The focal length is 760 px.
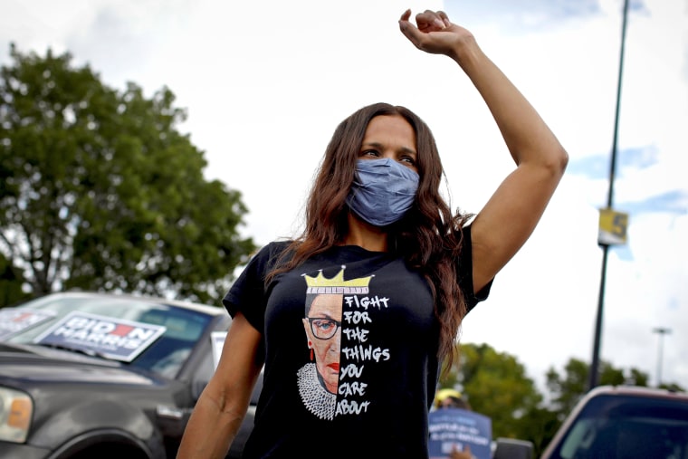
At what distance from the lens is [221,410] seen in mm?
2215

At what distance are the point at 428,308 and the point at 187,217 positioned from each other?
25.7 meters

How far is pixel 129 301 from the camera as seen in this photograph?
16.8 feet

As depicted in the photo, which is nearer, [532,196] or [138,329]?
[532,196]

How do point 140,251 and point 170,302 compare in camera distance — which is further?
point 140,251

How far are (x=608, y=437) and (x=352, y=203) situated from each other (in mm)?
2437

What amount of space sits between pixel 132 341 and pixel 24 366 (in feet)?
3.18

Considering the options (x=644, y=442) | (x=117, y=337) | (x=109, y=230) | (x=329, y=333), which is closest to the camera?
(x=329, y=333)

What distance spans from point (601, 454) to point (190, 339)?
96.9 inches

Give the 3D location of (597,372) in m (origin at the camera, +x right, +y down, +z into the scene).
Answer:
(4.69, 2.64, 14.08)

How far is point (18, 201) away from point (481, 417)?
2009cm

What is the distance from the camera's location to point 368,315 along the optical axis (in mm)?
1981

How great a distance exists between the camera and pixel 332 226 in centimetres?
227

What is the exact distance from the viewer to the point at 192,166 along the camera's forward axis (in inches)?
1066

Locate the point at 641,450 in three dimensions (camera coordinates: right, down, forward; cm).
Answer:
(148, 110, 379)

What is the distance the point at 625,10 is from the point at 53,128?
1703 cm

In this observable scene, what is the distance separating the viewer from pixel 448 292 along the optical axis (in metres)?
2.04

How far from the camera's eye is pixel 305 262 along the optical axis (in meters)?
2.18

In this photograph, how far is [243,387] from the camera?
7.38ft

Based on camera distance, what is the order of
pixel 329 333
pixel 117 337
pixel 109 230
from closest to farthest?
1. pixel 329 333
2. pixel 117 337
3. pixel 109 230

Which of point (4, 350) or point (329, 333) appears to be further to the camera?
point (4, 350)

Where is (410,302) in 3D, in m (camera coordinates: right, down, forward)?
(0.17, 0.19, 2.00)

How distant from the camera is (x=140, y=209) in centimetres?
2364
